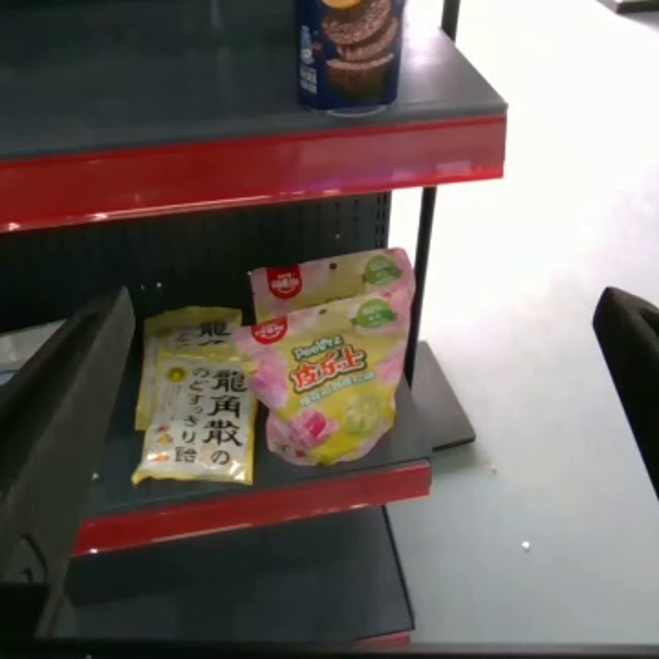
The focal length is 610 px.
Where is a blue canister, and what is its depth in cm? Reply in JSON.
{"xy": [350, 28], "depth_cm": 35.1}
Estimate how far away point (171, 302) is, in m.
0.860
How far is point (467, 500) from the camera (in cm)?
131.3
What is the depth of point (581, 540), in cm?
125.1
